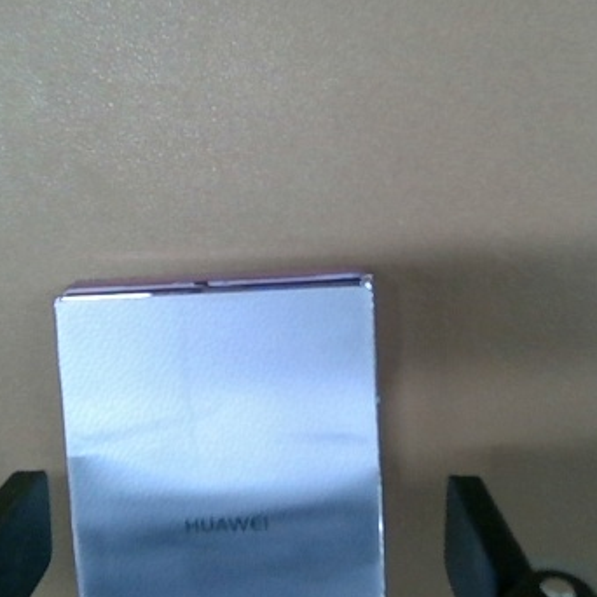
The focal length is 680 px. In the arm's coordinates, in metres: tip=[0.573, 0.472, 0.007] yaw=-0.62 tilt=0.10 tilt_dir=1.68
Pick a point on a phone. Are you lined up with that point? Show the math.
Phone: at (220, 454)
Going straight down, the gripper lands at: (254, 492)
Offset right in the image ~ -0.007 m
Offset up in the image ~ 0.011 m
Image right, in the arm's axes = (cos(yaw), sin(yaw)) = (cos(-0.62), sin(-0.62)) = (0.814, -0.581)
Image up, in the arm's axes = (-sin(yaw), cos(yaw)) = (0.581, 0.814)
Move = offset right * image right + offset up * image up = -0.007 * (0.814, -0.581) + 0.011 * (0.581, 0.814) = (0.001, 0.013) m
Goal = tip + move = (0.573, 0.472) + (0.001, 0.013) = (0.574, 0.485) m
Distance to move = sqrt(0.001**2 + 0.013**2) = 0.013 m
Lined up (within 0.02 m)? 0.013 < 0.02, so yes
